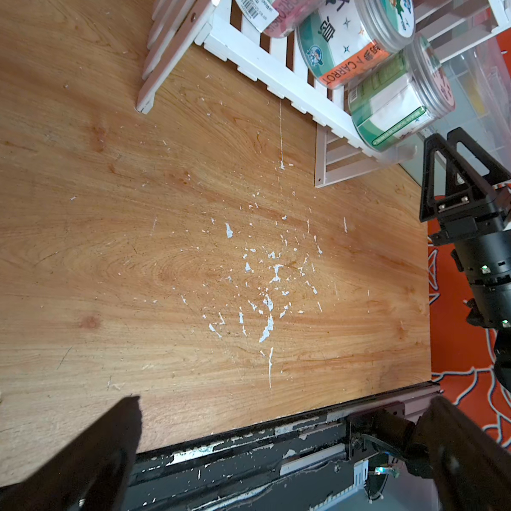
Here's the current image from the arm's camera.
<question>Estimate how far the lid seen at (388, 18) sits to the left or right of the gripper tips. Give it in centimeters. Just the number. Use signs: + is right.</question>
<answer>+9</answer>
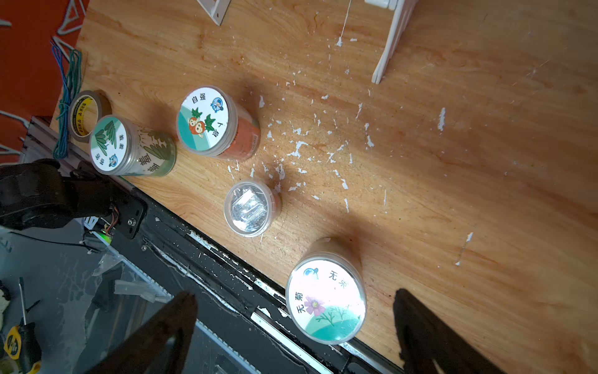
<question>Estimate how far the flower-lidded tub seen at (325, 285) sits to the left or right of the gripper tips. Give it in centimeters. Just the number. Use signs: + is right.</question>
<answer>+3</answer>
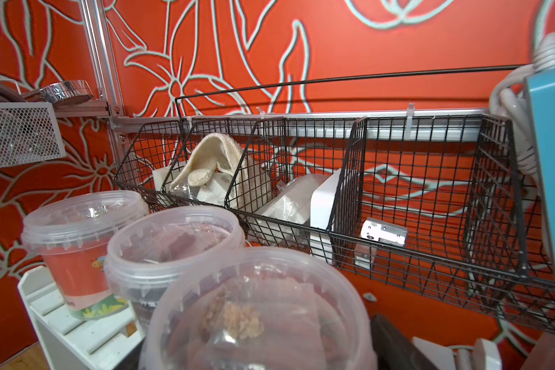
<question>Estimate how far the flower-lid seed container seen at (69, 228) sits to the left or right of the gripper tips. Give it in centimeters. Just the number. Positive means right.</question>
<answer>-12</answer>
